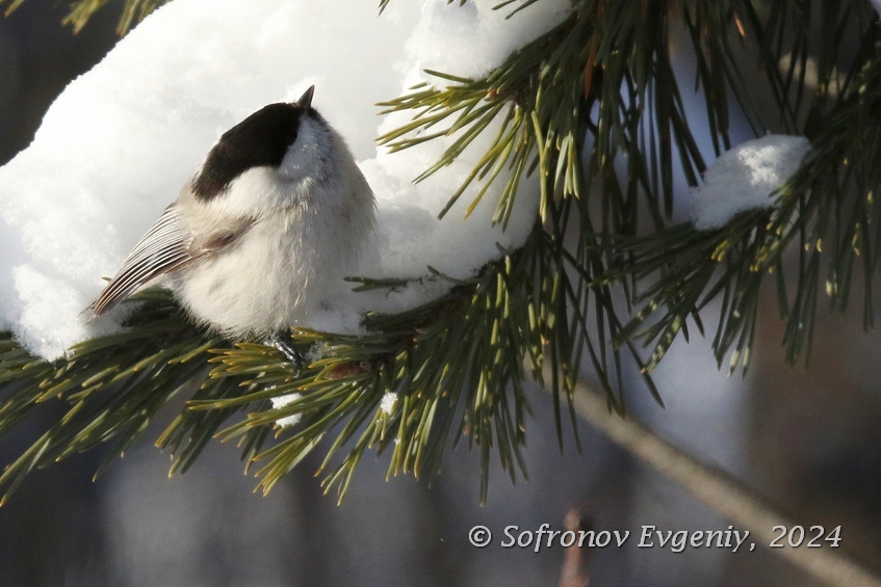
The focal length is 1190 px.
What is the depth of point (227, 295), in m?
0.319
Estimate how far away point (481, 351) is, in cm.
27.0
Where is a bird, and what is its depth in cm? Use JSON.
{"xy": [259, 228], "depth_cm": 33.7}
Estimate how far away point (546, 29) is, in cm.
26.7
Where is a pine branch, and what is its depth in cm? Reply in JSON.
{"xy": [173, 358], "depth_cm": 29.8}
